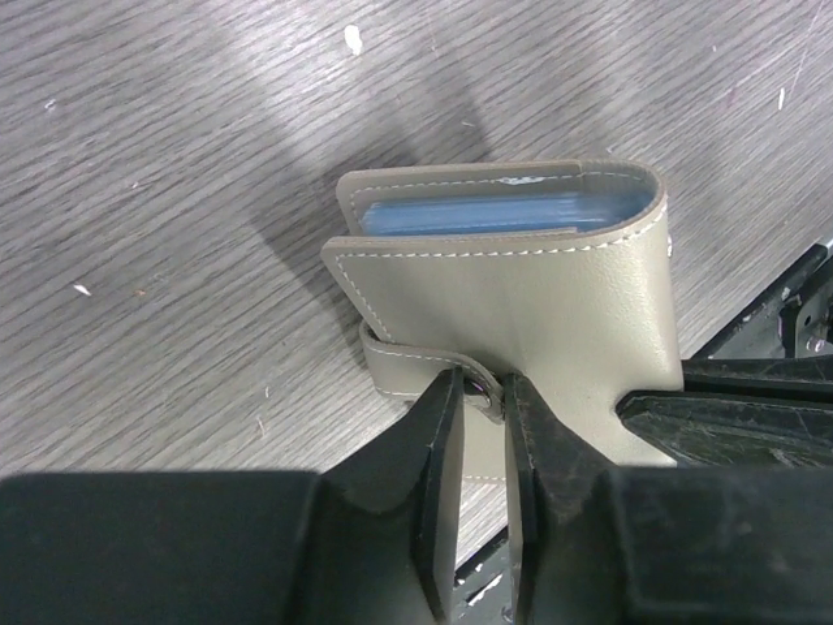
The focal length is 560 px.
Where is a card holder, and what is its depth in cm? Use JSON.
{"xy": [534, 298], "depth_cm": 12.2}
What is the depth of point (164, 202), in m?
0.120
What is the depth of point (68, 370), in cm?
12.2
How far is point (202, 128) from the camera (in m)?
0.119
